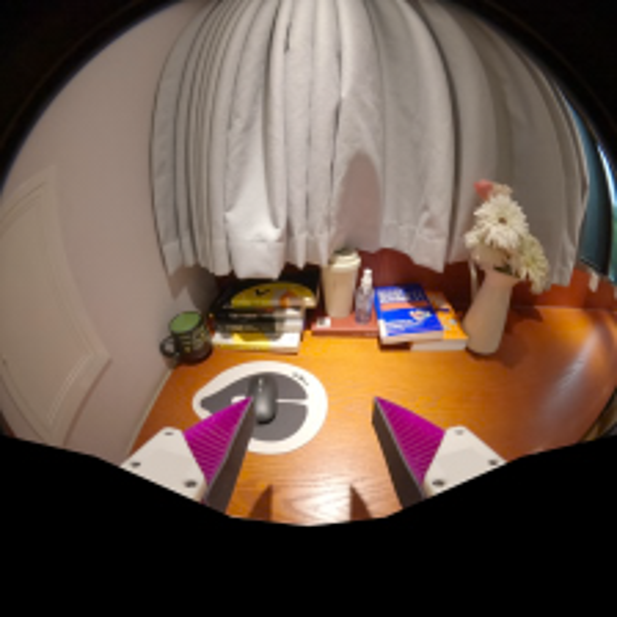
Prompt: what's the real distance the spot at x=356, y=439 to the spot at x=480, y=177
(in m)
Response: 0.590m

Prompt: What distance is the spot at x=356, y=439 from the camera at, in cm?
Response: 35.5cm

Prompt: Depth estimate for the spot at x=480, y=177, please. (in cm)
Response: 36.6cm

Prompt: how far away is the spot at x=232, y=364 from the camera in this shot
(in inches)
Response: 20.2in

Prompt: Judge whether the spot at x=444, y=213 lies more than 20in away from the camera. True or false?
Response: false

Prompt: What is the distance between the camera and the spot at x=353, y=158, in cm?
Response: 36.9cm

